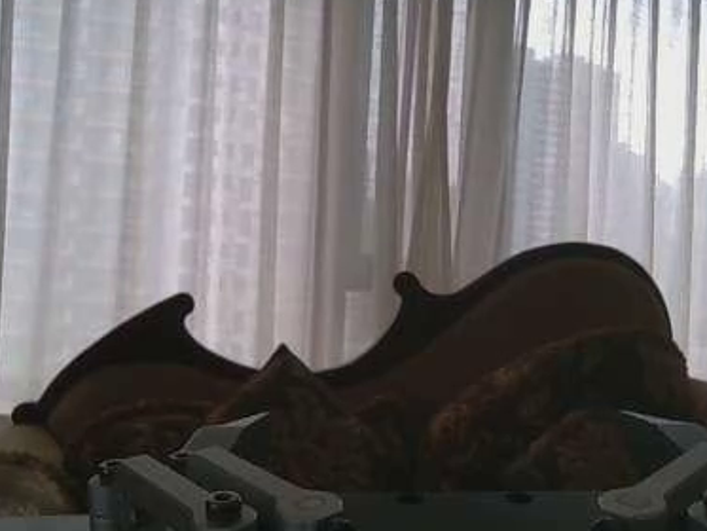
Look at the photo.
Operator: Any idea how far the sofa at <406, 378> is from the spot at <103, 131> in meters? Just the number.
Robot: 1.20
Operator: What's the camera depth reading for the sofa at <406, 378> in meters? Just the number.
Robot: 1.86
Operator: Estimate how far from the lens the spot at <103, 131> is. [meters] Just the number.
Robot: 2.29
